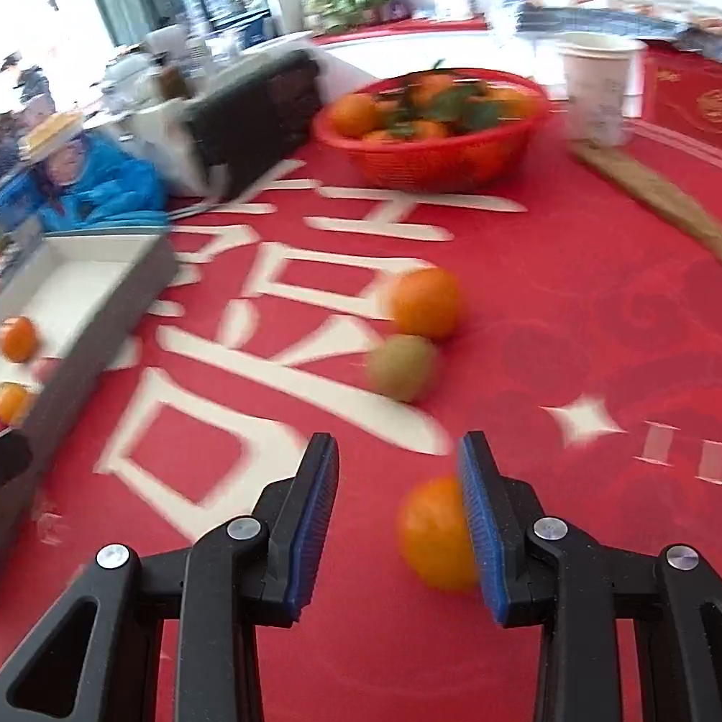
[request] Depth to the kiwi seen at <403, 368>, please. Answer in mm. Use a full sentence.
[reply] The kiwi seen at <403, 368> appears at a camera distance of 171 millimeters.
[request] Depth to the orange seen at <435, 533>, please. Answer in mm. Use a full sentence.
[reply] The orange seen at <435, 533> appears at a camera distance of 105 millimeters.
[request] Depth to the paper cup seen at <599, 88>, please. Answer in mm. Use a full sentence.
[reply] The paper cup seen at <599, 88> appears at a camera distance of 261 millimeters.
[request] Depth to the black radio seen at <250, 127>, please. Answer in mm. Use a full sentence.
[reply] The black radio seen at <250, 127> appears at a camera distance of 328 millimeters.
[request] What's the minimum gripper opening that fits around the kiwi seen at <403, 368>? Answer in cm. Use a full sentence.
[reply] The true width of the kiwi seen at <403, 368> is 3 centimeters.
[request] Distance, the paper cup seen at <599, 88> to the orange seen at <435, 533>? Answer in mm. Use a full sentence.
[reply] From the paper cup seen at <599, 88> to the orange seen at <435, 533> it is 307 millimeters.
